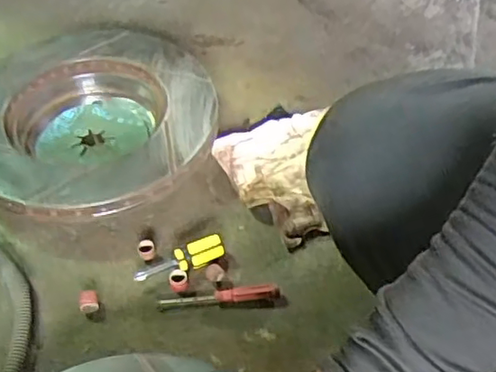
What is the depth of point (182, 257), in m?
0.500
